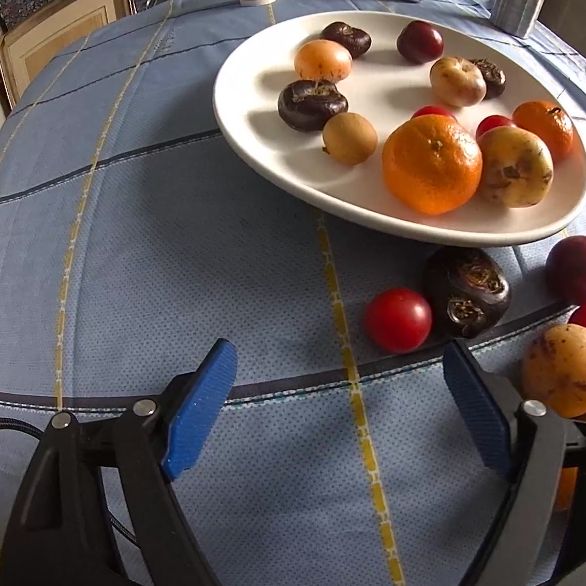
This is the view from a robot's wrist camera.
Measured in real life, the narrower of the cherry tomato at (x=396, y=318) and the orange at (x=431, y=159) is the cherry tomato.
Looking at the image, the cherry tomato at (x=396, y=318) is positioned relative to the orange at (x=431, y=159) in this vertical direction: down.
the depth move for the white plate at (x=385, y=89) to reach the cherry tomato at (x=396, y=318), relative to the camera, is closer
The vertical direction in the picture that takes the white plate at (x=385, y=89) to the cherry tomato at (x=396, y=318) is down.
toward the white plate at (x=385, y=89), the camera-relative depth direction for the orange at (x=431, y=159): farther
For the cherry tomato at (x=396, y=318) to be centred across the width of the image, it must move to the left.
